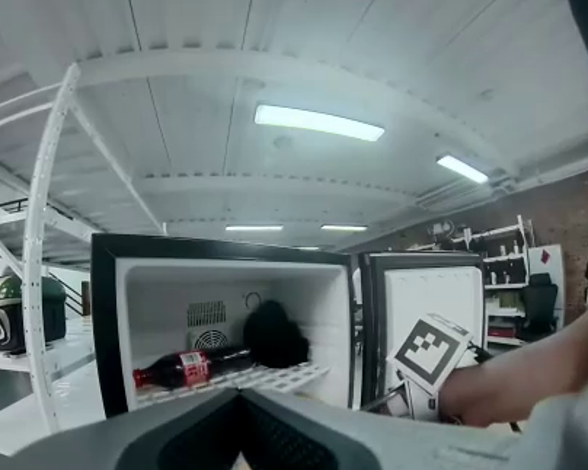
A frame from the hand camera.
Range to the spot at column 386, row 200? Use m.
4.448 m.
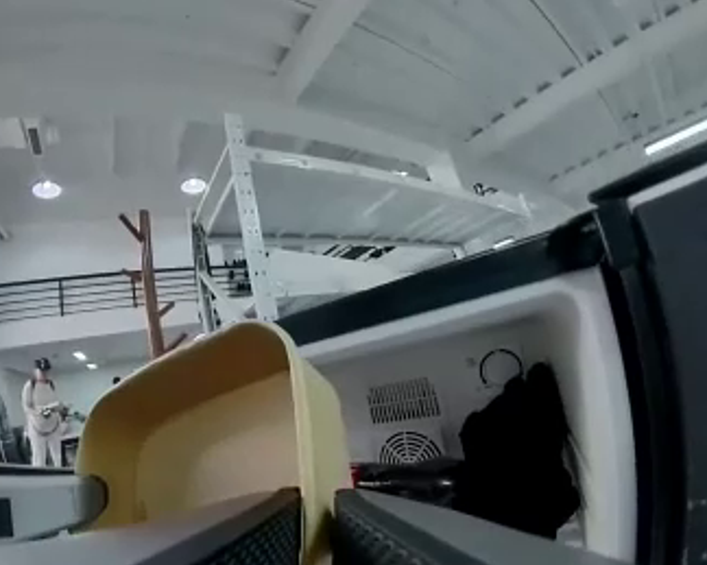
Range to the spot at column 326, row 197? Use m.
1.319 m.
